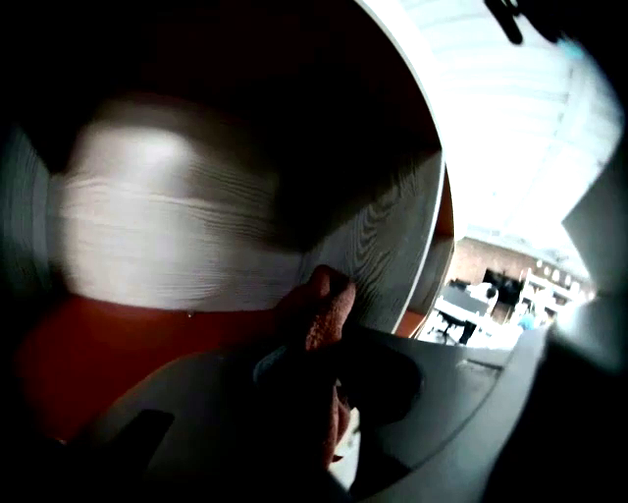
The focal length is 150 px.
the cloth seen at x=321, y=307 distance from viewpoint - 92 millimetres.
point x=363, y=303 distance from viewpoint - 122 millimetres.
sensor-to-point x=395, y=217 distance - 106 millimetres.
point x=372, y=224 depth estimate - 123 millimetres.
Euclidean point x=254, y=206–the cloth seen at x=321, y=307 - 115 millimetres.
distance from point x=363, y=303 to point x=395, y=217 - 76 millimetres.
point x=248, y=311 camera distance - 166 millimetres.
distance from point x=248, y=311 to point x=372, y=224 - 170 millimetres.
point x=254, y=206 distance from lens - 140 millimetres.
